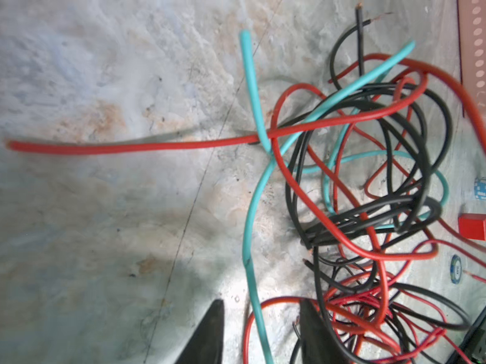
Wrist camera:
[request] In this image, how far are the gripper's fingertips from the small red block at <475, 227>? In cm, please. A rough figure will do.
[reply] 39 centimetres
